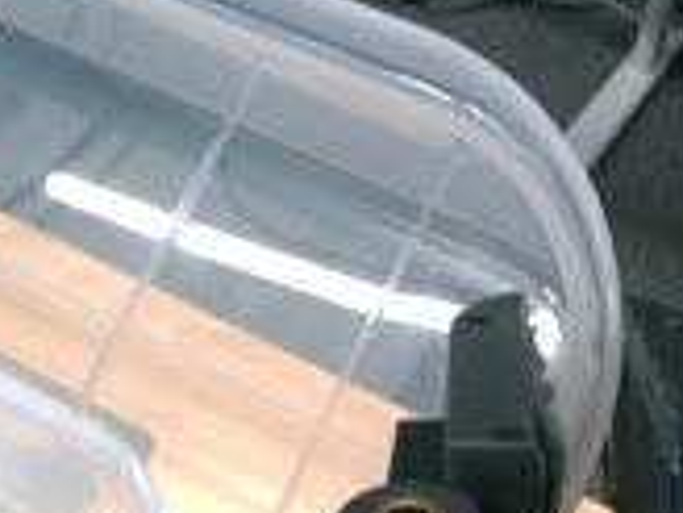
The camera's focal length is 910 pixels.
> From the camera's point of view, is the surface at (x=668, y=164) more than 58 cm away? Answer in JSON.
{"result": true}
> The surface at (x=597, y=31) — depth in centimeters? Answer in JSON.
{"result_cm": 161}
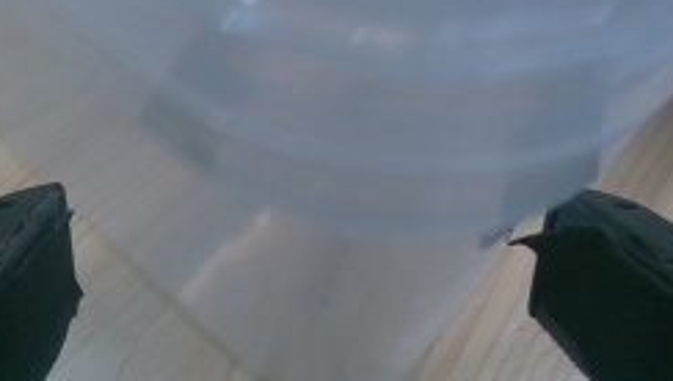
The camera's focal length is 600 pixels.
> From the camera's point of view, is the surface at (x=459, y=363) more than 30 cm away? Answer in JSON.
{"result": false}
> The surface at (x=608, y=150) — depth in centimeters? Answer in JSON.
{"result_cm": 19}
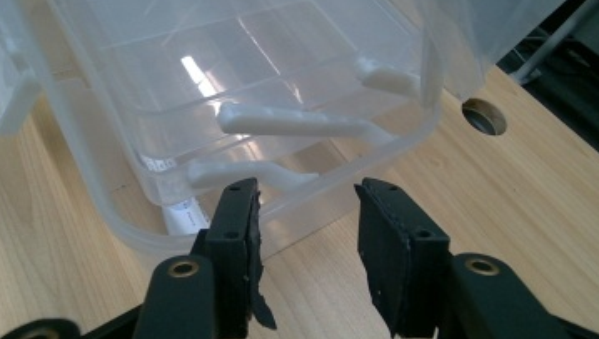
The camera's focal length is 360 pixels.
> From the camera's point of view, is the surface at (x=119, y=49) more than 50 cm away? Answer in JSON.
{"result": false}
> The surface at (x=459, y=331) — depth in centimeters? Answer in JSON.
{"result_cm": 7}
